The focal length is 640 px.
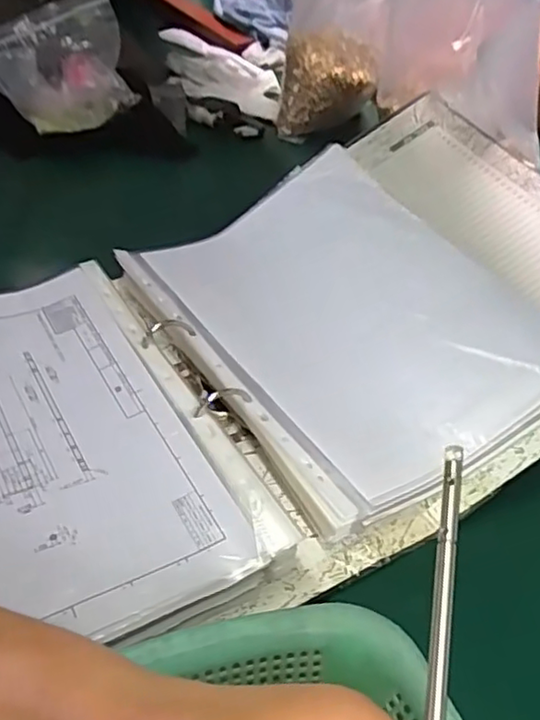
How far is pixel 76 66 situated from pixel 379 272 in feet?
1.362

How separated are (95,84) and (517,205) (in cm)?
46.2

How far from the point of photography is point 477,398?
45.4 cm

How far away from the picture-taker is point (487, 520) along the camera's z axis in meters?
0.406

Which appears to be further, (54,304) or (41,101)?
(41,101)

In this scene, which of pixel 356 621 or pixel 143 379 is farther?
pixel 143 379

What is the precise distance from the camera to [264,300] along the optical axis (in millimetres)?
545

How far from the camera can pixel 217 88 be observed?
3.128 feet

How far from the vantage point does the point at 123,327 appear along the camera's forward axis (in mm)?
479

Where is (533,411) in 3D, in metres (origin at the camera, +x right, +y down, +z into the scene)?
(0.181, 0.038, 0.442)

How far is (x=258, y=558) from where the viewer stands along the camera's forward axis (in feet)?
1.123

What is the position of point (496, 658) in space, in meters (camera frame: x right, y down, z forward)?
(0.131, 0.173, 0.350)

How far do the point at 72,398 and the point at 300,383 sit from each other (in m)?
0.170

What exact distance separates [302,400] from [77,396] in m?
0.163

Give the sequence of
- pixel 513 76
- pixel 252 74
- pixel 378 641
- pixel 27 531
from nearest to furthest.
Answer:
pixel 378 641, pixel 27 531, pixel 513 76, pixel 252 74

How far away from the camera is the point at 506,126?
641 mm

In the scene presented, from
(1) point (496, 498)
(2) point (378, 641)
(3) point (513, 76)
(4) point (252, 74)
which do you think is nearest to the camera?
(2) point (378, 641)

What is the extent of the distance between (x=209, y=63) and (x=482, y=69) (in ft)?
1.771

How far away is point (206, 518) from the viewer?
0.361m

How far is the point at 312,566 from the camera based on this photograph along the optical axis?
37.4 centimetres

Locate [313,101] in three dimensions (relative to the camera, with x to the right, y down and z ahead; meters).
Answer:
(0.054, -0.310, 0.851)

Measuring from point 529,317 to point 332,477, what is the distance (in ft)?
0.726
